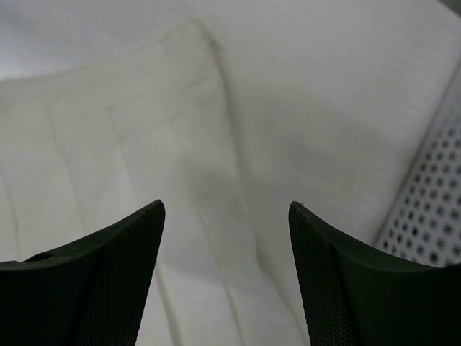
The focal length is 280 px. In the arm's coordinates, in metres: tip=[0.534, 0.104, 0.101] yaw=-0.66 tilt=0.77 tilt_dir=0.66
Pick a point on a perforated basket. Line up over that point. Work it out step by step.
Perforated basket: at (432, 209)
Going straight down, the gripper lands at: (206, 182)
Error right in the picture ≈ 0.158 m
Error up in the picture ≈ -0.016 m
Picture right, in the arm's axes = (cos(yaw), sin(yaw)) = (cos(-0.66), sin(-0.66)) = (0.790, -0.613)
Picture up, in the arm's axes = (-sin(yaw), cos(yaw)) = (0.613, 0.790)
Move = error right × picture right + error up × picture up = 0.158 × (0.790, -0.613) + (-0.016) × (0.613, 0.790) = (0.115, -0.109) m
New position = tip + move = (0.534, 0.104) + (0.115, -0.109) = (0.649, -0.005) m
Distance to move = √(0.115² + (-0.109)²) = 0.158 m
Lined up to begin with (within 0.02 m)? 0.158 ≥ 0.02, so no
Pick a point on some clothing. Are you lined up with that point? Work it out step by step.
Clothing: at (144, 130)
Going straight down, the gripper lands at: (206, 182)
Error right in the picture ≈ -0.046 m
Error up in the picture ≈ 0.040 m
Picture right, in the arm's axes = (cos(yaw), sin(yaw)) = (cos(-0.66), sin(-0.66)) = (0.790, -0.613)
Picture up, in the arm's axes = (-sin(yaw), cos(yaw)) = (0.613, 0.790)
Move = error right × picture right + error up × picture up = -0.046 × (0.790, -0.613) + 0.040 × (0.613, 0.790) = (-0.012, 0.060) m
New position = tip + move = (0.534, 0.104) + (-0.012, 0.060) = (0.522, 0.164) m
Distance to move = √((-0.012)² + 0.060²) = 0.061 m
Lined up (within 0.02 m)? 0.061 ≥ 0.02, so no
